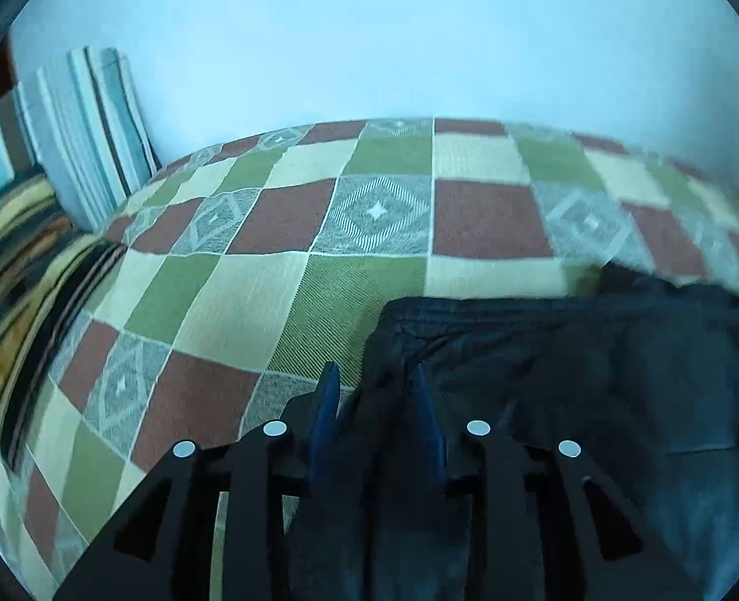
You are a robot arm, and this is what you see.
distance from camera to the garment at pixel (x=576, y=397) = 120 mm.
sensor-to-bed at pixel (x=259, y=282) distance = 240 mm.
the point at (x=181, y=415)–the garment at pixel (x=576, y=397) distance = 244 mm.
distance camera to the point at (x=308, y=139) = 405 mm.
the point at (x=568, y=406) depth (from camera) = 119 mm.
